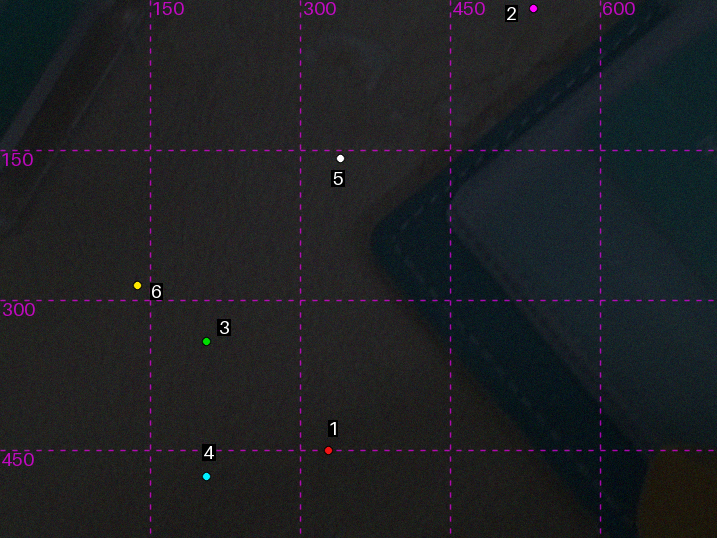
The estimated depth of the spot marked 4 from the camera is 0.120 m.
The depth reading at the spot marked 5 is 0.121 m.
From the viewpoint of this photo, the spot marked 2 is 0.120 m away.
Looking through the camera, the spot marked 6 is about 0.123 m away.
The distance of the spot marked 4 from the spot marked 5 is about 0.058 m.
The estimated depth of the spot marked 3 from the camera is 0.121 m.
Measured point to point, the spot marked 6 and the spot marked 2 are 0.082 m apart.
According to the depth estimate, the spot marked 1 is 0.118 m from the camera.
